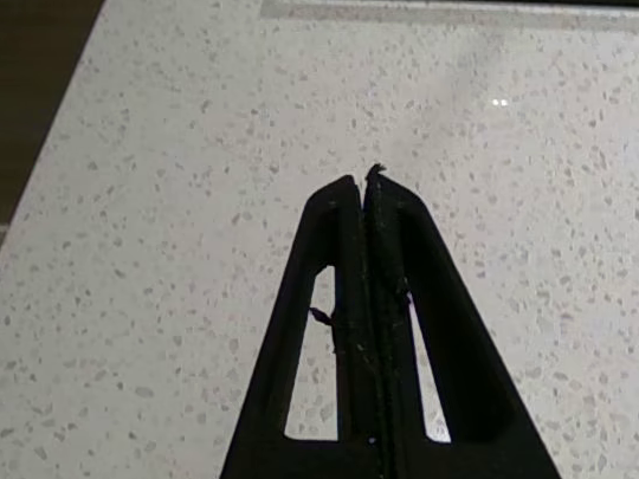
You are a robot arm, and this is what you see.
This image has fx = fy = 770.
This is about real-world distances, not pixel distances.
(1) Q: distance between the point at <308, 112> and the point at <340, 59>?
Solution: 1.6 inches.
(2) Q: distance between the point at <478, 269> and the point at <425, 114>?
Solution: 3.6 inches.
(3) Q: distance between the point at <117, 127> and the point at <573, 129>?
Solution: 8.5 inches.
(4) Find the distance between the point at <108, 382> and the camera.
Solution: 11.3 inches.
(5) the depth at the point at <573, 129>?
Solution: 13.9 inches.
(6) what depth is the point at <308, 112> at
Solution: 14.7 inches.
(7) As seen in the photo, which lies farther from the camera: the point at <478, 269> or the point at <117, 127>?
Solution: The point at <117, 127>.
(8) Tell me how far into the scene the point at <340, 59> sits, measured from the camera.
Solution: 15.6 inches.
